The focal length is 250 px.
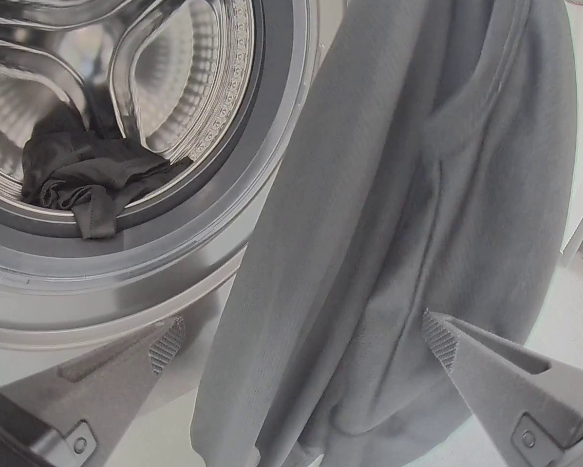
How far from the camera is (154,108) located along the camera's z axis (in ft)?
1.25

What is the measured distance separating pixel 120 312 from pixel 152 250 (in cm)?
7.4

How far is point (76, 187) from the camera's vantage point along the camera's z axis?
238 mm

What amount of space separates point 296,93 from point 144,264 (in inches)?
7.91

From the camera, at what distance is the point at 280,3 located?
156 millimetres

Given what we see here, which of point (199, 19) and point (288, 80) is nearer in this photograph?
point (288, 80)

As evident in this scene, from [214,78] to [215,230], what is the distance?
0.35m

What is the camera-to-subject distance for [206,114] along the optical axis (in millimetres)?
447

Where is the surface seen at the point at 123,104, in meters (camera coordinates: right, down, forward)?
(-0.270, -0.194, 0.323)

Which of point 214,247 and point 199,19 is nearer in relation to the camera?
point 214,247

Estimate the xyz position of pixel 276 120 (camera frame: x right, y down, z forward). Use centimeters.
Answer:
(-1.4, -10.2, 21.4)

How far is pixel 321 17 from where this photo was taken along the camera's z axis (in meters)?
0.18

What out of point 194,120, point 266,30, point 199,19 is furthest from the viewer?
point 194,120

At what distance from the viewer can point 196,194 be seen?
0.25 m

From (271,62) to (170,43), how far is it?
0.926 feet

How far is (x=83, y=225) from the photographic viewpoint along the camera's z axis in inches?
7.24

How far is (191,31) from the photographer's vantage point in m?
0.34

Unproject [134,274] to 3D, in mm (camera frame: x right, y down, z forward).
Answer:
(-132, 38, 195)

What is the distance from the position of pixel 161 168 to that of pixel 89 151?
0.311ft

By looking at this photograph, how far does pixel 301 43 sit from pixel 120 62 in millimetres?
294

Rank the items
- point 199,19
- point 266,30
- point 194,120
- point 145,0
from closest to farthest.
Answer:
point 266,30, point 145,0, point 199,19, point 194,120

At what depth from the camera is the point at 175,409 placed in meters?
0.35
